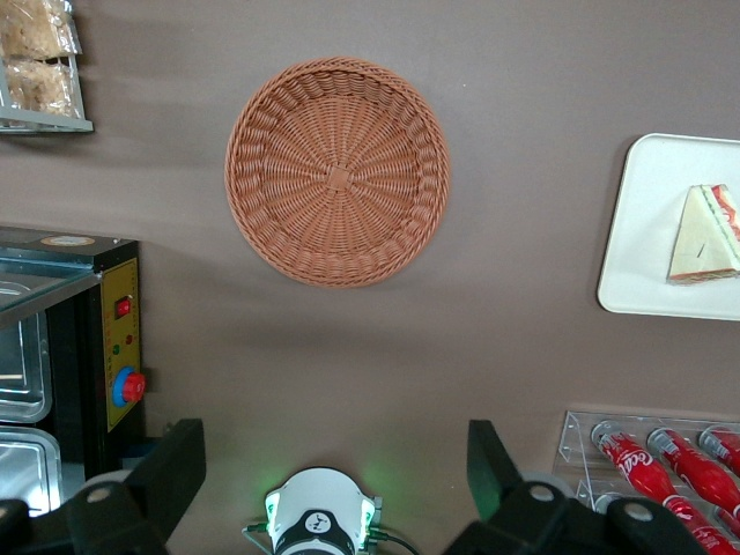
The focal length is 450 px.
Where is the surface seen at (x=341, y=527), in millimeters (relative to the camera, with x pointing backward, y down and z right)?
(-661, 362, -47)

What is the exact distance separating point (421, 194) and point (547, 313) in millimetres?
280

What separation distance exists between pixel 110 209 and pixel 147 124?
13.6 centimetres

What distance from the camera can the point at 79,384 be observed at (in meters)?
0.57

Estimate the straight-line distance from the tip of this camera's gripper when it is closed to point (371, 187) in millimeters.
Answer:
506

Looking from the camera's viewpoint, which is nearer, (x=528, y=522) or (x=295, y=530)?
(x=528, y=522)

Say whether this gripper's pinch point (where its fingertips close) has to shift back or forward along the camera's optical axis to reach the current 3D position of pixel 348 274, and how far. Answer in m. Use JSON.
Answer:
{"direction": "forward", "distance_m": 0.471}

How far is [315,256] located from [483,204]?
0.846 ft

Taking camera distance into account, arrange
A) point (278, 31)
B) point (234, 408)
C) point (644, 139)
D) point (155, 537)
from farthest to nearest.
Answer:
1. point (234, 408)
2. point (644, 139)
3. point (278, 31)
4. point (155, 537)

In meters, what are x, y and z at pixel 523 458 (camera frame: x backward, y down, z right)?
(-0.772, 0.302, 0.259)

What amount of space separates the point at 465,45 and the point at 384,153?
178 mm

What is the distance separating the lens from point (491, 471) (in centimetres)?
11.6

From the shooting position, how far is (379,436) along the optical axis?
75.5 centimetres

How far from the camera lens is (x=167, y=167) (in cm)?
63.3

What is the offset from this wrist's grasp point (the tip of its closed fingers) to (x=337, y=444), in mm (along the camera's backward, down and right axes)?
(-594, 220, -49)

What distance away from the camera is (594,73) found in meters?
0.61

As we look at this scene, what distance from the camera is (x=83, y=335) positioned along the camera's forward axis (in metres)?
0.56

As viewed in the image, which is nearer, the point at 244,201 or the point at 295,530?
the point at 244,201

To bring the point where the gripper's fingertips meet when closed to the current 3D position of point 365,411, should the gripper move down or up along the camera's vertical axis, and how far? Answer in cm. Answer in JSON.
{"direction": "down", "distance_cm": 15.9}

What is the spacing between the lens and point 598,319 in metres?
0.71

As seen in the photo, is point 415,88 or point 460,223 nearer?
point 415,88

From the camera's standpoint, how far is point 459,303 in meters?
0.70

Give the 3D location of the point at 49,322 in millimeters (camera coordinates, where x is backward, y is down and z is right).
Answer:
(-558, 48, -406)

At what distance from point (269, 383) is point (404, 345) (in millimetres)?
225

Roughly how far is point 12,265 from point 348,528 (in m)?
0.58

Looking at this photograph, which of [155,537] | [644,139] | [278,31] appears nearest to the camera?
[155,537]

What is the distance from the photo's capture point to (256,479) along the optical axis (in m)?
0.77
